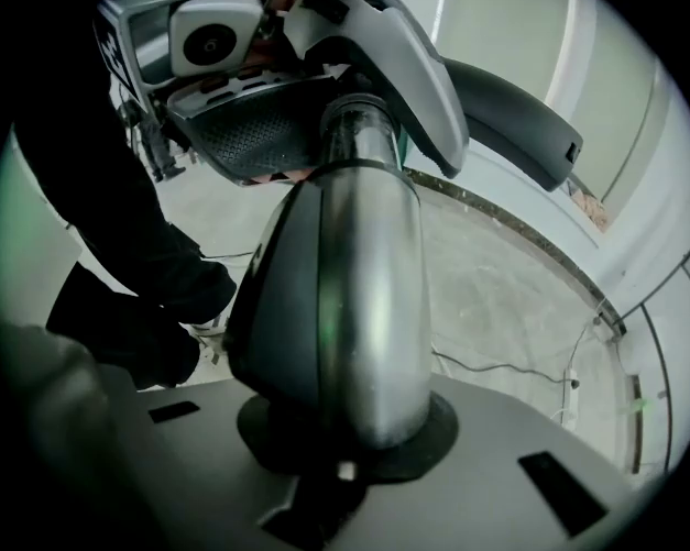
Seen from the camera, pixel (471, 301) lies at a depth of 447 mm.
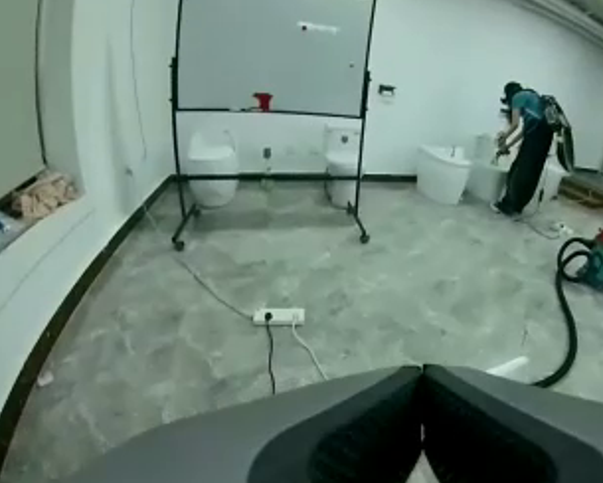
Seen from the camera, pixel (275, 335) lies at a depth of 1366 mm.
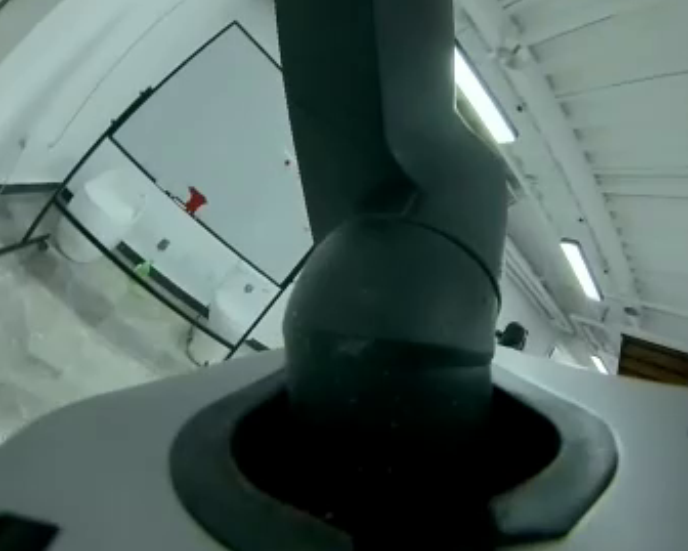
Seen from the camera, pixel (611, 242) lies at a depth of 2190 mm.
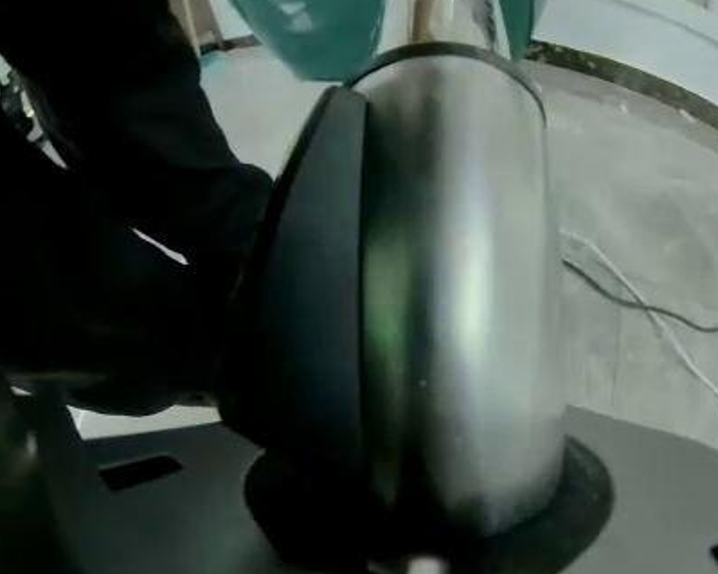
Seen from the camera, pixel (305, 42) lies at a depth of 694 mm.
